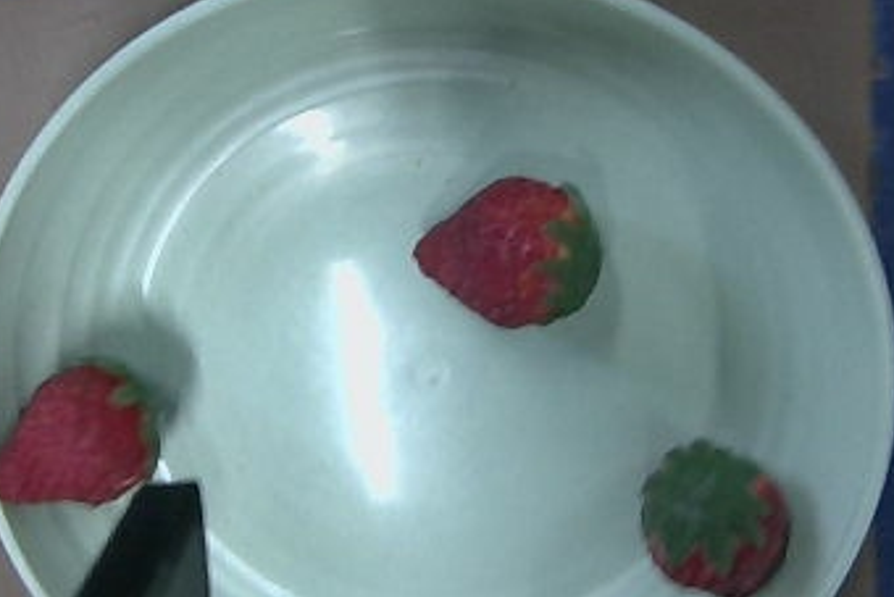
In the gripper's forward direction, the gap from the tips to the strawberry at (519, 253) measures 9.0 centimetres.
